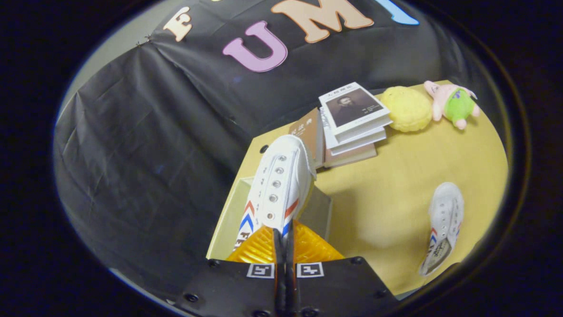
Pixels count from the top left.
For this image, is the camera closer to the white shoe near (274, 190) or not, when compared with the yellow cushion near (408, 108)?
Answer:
yes
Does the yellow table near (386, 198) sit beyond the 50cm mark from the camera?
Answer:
no
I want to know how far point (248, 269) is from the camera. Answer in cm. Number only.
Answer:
6.4
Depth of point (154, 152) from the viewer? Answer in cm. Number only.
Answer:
58.1
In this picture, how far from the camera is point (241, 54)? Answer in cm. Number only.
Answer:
62.4
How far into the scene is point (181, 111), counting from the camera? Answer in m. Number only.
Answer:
0.702
